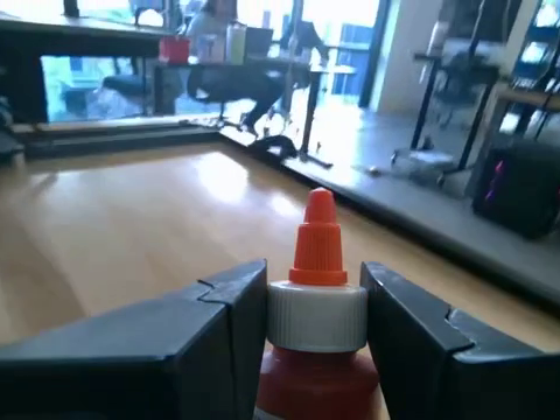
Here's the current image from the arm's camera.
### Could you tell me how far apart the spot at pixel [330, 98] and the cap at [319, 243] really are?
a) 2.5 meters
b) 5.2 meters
b

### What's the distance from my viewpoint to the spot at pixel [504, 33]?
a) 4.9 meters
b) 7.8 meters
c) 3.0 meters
c

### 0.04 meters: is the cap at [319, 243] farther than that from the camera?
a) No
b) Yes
b

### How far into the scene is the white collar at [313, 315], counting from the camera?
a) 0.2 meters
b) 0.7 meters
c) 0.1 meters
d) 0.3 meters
c

